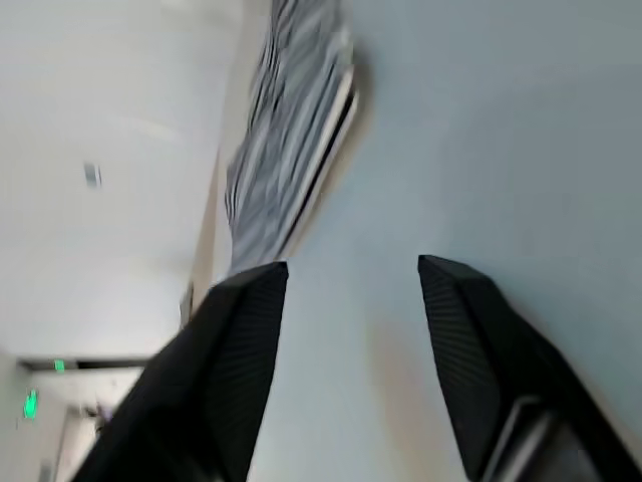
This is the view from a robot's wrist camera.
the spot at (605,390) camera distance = 7.0 centimetres
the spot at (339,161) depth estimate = 18.7 centimetres
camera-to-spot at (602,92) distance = 7.9 centimetres
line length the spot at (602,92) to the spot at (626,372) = 7.1 centimetres
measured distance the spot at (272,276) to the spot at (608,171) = 9.1 centimetres
